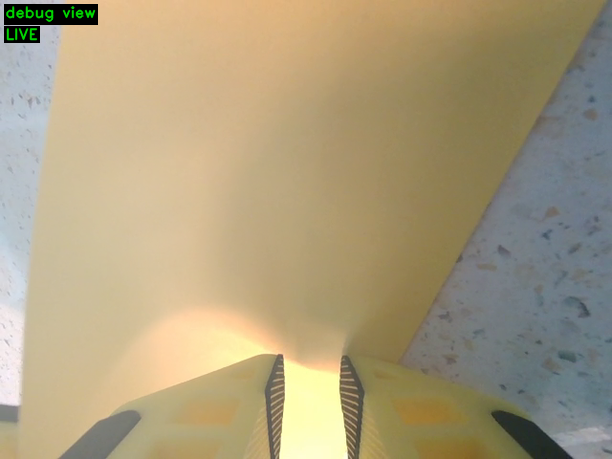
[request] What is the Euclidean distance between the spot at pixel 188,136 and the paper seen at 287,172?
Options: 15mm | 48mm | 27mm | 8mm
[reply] 27mm
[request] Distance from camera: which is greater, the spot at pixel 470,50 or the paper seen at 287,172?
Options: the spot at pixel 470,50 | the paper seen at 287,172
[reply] the paper seen at 287,172
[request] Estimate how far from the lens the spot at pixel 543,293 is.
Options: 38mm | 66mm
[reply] 66mm
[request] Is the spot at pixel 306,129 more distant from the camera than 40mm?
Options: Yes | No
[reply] Yes
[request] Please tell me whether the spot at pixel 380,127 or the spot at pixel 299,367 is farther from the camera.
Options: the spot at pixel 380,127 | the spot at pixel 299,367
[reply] the spot at pixel 299,367
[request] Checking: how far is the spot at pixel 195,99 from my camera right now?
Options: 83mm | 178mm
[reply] 83mm
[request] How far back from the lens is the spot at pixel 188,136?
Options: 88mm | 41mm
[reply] 88mm
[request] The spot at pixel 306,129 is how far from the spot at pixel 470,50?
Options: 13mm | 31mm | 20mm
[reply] 31mm
